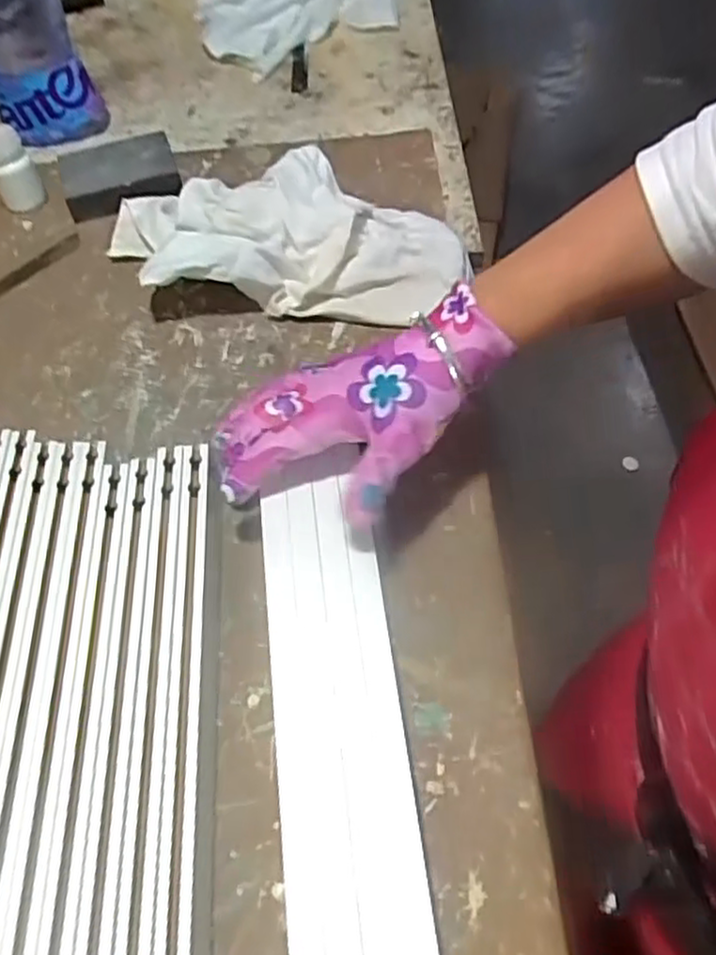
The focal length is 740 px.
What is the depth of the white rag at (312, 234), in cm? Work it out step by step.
Edge pixels: (121, 202), (453, 284)
Actual size ≈ 27.2 cm
Size in the image = √((453 - 121)² + (284 - 202)²) = 342 px
Distance from the camera = focal length · actual size / size in the image = 740 · 27.2 / 342 = 58.9 cm
